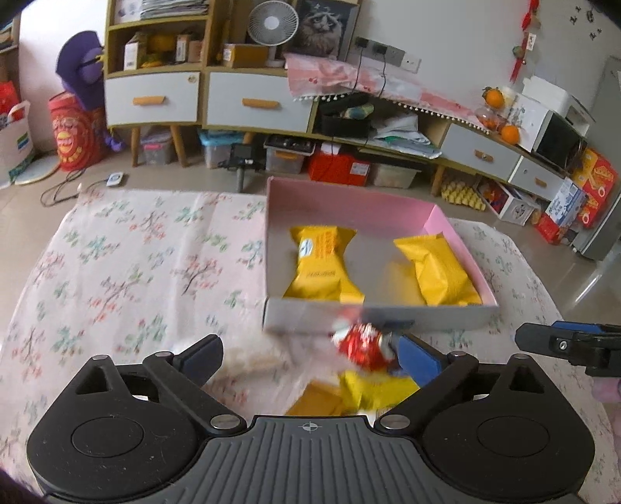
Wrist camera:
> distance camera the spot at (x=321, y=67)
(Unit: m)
That's 0.807 metres.
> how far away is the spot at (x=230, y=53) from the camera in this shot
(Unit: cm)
Approximately 70.3 centimetres.
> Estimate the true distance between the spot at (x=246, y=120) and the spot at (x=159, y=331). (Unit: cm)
About 86.2 centimetres.
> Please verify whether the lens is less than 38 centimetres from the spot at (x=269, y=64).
Nope
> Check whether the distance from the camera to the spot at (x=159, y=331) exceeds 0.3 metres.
Nope
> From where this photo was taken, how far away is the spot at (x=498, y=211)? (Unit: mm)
Estimated at 1289 millimetres.
